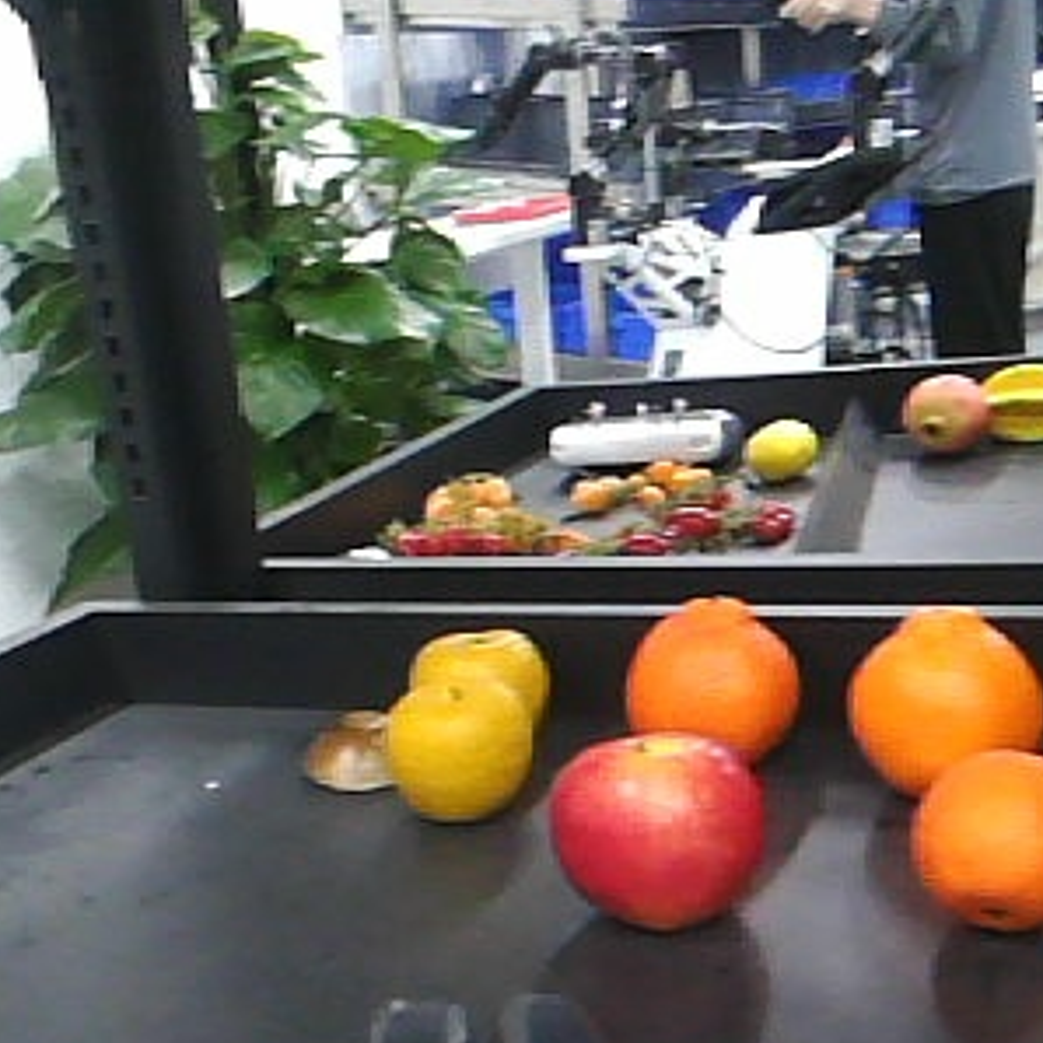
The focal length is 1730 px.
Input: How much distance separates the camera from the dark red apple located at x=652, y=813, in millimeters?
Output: 756
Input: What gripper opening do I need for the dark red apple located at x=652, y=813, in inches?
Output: 3.7
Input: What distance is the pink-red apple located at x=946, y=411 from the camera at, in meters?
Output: 1.605
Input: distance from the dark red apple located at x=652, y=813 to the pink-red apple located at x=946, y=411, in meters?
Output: 0.977
